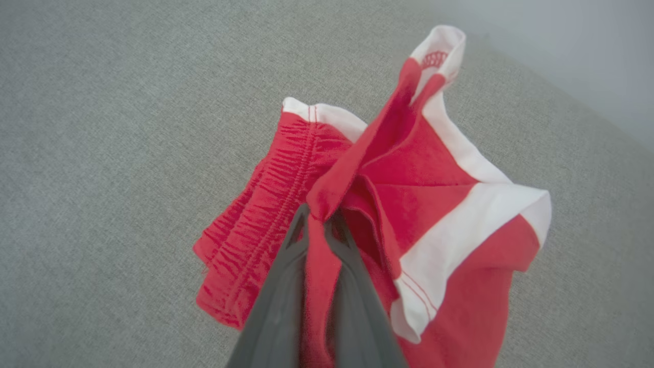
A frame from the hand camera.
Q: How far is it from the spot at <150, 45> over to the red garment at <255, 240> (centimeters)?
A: 19.1 centimeters
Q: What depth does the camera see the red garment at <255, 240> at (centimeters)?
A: 12.6 centimeters
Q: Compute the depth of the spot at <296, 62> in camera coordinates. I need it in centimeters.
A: 19.5 centimeters
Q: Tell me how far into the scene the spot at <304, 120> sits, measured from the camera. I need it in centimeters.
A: 13.3 centimeters
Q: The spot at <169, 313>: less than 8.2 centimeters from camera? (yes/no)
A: No
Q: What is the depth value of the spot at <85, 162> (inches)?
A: 6.8 inches
